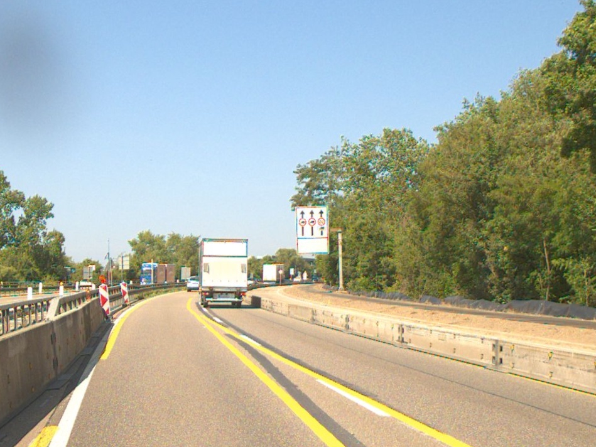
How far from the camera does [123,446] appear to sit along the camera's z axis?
9.30m

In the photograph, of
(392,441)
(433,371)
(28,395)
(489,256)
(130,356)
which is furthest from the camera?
(489,256)

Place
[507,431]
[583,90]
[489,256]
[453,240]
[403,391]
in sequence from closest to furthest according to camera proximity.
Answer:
[507,431], [403,391], [583,90], [489,256], [453,240]

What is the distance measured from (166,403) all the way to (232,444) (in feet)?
10.4

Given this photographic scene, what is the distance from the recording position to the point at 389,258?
3128 inches

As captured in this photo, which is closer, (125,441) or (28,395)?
(125,441)

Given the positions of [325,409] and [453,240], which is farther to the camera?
[453,240]

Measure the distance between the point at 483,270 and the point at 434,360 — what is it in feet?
106

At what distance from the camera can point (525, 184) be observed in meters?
42.5

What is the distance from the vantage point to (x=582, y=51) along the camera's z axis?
33608 millimetres

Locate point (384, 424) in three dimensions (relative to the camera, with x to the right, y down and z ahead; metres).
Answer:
(0.92, 2.05, 10.90)

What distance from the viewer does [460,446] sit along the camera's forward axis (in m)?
9.92

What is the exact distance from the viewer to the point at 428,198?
55.9 m

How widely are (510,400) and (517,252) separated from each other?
1229 inches

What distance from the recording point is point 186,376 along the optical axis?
15.8 meters

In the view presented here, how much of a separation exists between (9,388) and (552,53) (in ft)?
89.4

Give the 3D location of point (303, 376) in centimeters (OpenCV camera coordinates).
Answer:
(9, 234, 1624)

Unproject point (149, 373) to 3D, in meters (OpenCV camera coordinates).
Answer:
(-2.40, 2.32, 16.21)

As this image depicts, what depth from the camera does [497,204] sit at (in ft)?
157

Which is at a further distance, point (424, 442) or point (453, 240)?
point (453, 240)

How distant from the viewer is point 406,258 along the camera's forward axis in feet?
232

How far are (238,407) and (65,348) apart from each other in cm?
478

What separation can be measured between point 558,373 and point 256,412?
18.5 feet
